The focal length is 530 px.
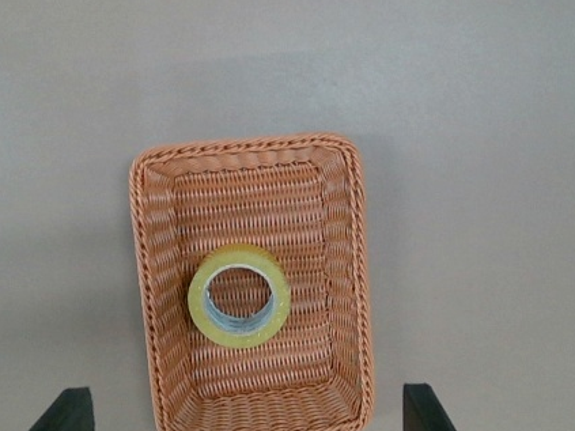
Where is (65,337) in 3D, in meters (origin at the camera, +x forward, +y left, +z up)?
(0.628, 0.265, -0.146)

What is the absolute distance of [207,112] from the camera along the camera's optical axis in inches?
23.63

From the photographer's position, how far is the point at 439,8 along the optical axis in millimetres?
595

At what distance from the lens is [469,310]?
0.646 meters

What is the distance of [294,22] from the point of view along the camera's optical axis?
0.591 meters

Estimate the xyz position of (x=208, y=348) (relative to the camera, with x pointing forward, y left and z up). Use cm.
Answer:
(63.9, 9.5, -16.1)

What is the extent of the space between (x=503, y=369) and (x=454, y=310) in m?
0.100

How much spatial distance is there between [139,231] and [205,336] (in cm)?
16.2

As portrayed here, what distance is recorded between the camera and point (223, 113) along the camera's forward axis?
602mm

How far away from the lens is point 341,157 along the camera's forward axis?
1.845ft

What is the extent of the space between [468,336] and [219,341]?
30.4 cm

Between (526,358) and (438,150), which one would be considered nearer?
(438,150)

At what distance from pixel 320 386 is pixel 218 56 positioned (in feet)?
1.354

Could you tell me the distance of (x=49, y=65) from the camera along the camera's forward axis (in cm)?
58.5

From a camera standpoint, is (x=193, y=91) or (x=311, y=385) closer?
(x=193, y=91)

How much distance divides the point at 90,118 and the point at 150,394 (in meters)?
0.337

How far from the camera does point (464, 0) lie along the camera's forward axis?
23.44 inches

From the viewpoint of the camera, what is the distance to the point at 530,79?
61.1cm

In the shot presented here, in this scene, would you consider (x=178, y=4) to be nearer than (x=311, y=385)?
Yes

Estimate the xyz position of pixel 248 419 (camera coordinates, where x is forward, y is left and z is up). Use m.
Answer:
(0.623, 0.047, -0.240)

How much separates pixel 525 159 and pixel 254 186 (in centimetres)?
32.2
